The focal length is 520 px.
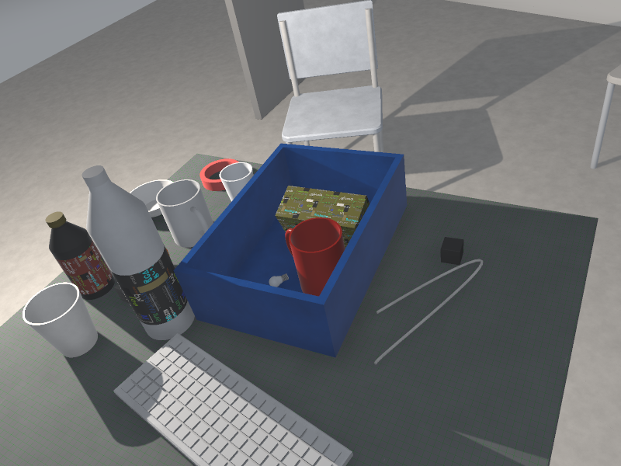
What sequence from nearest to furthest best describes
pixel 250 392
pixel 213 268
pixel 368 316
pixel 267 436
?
pixel 267 436 → pixel 250 392 → pixel 368 316 → pixel 213 268

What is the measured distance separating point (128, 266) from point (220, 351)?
0.200 m

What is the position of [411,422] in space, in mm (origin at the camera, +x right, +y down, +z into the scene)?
(133, 251, 683)

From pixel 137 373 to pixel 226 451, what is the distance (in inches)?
8.28

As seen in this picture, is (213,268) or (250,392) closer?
(250,392)

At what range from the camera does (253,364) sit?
797 mm

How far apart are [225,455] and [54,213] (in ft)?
1.689

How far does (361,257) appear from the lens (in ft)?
2.690

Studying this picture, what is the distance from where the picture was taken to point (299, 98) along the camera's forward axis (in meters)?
2.499

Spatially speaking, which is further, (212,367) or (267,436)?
(212,367)

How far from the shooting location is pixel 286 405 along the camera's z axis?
28.89 inches

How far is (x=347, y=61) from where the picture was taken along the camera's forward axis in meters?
2.392

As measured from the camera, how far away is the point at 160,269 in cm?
78.9

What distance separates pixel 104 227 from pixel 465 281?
562mm

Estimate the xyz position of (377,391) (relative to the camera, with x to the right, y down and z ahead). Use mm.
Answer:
(94, 222, 727)

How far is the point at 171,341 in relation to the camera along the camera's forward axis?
2.750ft

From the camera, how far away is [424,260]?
35.64 inches

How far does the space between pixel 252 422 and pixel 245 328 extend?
170mm

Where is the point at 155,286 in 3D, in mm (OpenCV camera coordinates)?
(-238, 83, 795)

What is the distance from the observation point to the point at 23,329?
942 millimetres

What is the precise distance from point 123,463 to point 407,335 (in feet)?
1.452

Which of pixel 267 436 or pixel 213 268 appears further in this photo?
pixel 213 268

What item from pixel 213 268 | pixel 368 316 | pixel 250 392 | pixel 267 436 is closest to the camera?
pixel 267 436
